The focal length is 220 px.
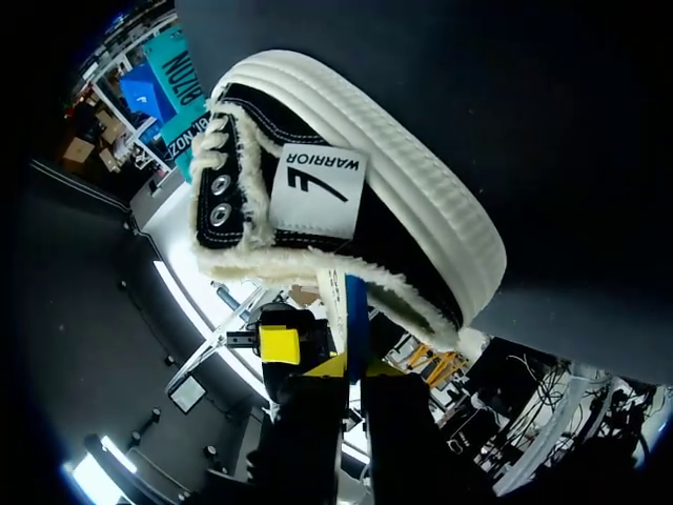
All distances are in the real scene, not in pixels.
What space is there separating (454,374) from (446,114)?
3639 mm

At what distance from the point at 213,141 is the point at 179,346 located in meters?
3.864

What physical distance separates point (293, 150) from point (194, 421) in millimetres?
3588

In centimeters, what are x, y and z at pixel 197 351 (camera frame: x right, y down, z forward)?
(-117.9, 64.2, 131.3)

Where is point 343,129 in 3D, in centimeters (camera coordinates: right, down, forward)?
(-0.3, -6.2, 8.5)

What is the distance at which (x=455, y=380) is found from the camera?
2966 millimetres

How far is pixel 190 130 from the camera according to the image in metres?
0.334

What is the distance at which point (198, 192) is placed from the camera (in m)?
0.088

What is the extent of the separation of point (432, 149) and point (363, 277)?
6.4cm

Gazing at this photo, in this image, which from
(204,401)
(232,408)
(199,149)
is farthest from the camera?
(232,408)

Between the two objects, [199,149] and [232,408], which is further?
[232,408]

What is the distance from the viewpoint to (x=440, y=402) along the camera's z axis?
2.724 metres

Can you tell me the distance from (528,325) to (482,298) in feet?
0.163

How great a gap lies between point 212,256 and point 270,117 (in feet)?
0.241

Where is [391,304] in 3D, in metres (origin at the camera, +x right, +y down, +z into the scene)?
(0.019, 0.017, 0.099)

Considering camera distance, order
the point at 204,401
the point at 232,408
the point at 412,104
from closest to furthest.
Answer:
the point at 412,104 → the point at 204,401 → the point at 232,408

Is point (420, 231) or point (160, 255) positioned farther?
point (160, 255)

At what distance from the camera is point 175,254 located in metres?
2.696

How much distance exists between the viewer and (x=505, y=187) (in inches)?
2.57

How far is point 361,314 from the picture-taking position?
89 millimetres

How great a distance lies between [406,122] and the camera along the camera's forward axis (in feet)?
0.267

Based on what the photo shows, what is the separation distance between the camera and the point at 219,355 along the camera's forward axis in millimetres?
2661
